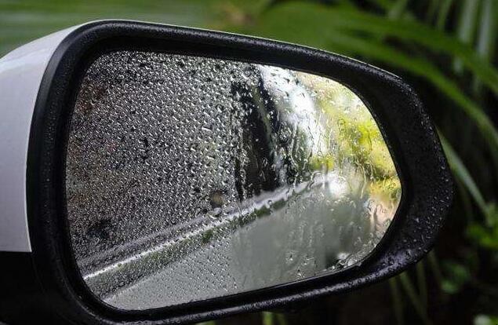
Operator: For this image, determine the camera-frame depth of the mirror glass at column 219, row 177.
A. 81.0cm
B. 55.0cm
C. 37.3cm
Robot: B. 55.0cm
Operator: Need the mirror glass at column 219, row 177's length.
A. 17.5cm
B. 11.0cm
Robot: A. 17.5cm
